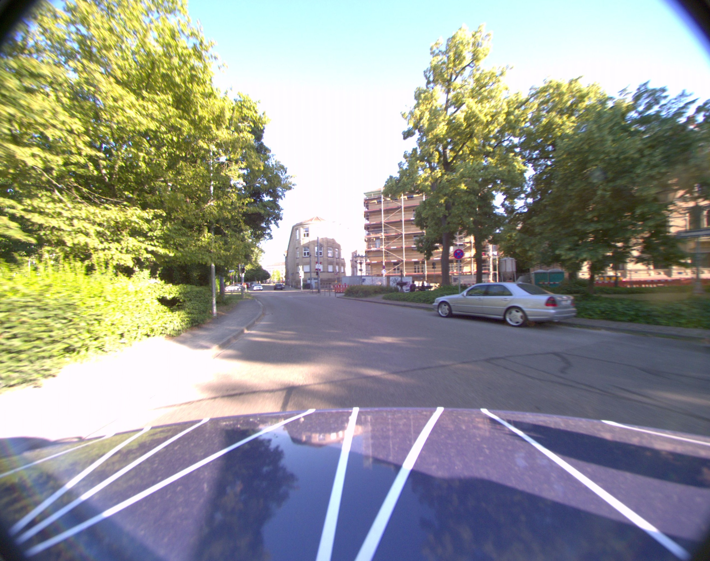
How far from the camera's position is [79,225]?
6802 mm

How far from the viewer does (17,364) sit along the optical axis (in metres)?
3.49

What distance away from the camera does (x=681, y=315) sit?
7.01 meters

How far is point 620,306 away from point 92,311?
14.6m

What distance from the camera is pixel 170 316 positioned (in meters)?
7.42

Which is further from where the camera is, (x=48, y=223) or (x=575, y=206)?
(x=575, y=206)

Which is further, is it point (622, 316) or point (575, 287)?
point (575, 287)

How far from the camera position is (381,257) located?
3926 centimetres

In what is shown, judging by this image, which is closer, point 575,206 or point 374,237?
point 575,206

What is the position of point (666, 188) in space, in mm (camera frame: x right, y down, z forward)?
(9697, -2970, 7793)

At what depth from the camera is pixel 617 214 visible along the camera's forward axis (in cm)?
821

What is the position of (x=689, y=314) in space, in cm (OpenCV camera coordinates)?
(933, 88, 697)

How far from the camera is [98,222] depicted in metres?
5.99

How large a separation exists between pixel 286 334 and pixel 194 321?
2.83 metres

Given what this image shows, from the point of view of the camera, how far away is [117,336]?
203 inches

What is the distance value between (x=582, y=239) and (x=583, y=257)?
90.0 inches

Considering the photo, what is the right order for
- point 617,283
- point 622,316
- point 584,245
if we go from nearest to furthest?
1. point 622,316
2. point 584,245
3. point 617,283

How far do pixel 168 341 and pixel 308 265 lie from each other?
54.1 metres

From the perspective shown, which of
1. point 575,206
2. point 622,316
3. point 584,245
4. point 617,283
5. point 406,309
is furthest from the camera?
point 617,283

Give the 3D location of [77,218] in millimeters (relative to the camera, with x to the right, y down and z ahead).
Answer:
(-6363, -1477, 5693)

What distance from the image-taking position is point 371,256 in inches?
1578

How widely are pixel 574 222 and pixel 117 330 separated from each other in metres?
14.4

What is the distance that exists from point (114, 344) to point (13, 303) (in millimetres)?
1564
